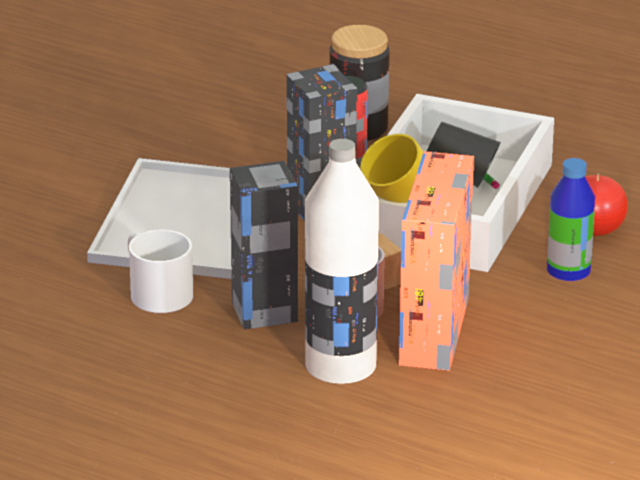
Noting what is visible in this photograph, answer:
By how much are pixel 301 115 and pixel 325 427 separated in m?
0.513

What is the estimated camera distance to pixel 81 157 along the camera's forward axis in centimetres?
381.7

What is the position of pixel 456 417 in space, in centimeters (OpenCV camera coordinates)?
(16.4, 21.4, 327.9)

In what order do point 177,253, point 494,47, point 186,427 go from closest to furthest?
1. point 186,427
2. point 177,253
3. point 494,47

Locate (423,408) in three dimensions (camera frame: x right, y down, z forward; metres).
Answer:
(0.125, 0.204, 3.295)

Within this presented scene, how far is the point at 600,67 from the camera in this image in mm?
4050

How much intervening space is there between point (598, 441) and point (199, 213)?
71.9cm

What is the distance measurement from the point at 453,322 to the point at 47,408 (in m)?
0.508

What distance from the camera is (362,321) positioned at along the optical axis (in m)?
3.303

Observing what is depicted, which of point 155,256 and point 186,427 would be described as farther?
point 155,256

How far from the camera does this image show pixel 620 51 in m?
4.094

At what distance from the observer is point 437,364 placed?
11.031ft

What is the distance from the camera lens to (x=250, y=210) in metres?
3.353

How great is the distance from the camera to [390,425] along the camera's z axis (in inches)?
128.54

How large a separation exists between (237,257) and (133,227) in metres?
0.275

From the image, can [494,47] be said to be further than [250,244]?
Yes

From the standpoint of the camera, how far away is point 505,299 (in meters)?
3.504
